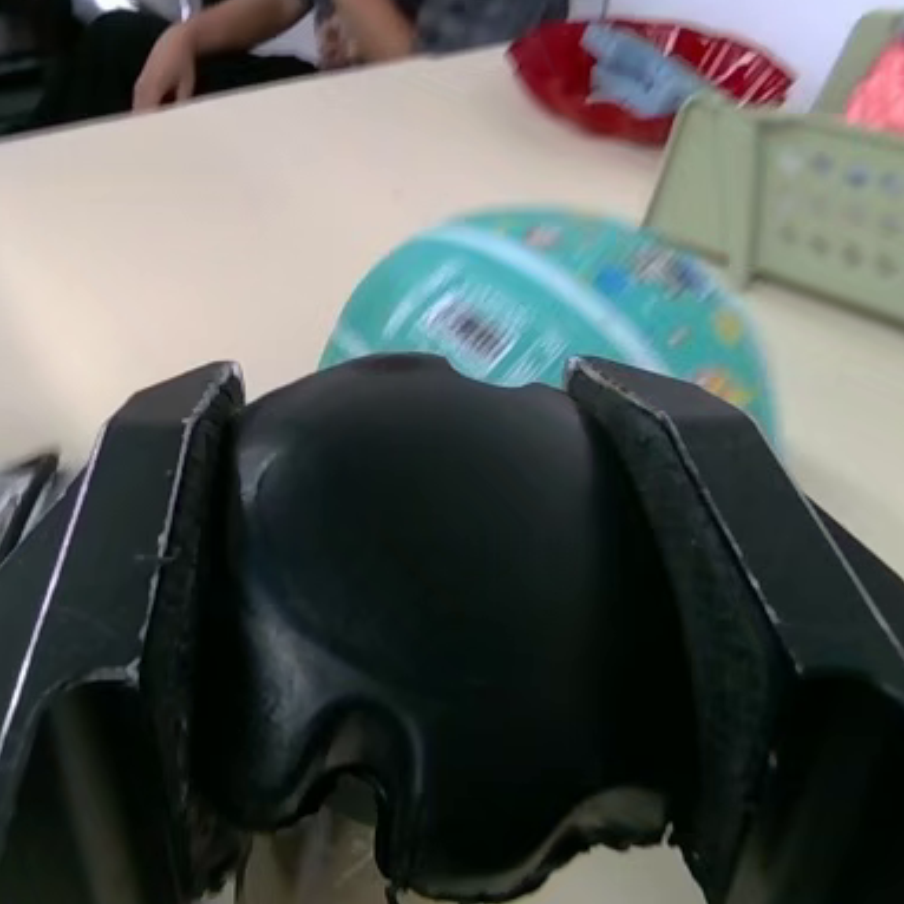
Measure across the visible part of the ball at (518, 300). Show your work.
Real size ≈ 14.0 cm
Endpoints: (369, 275), (756, 340)
Size in pixels = √((756 − 369)² + (340 − 275)²) = 392 px
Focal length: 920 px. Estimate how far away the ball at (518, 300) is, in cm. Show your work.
Depth = focal length × real size / size in pixels = 920 × 14.0 / 392 = 32.9 cm
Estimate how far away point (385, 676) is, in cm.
6.4
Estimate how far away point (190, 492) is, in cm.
7.1
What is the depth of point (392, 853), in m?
0.062
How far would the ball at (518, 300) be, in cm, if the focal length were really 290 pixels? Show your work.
Depth = focal length × real size / size in pixels = 290 × 14.0 / 392 = 10.4 cm
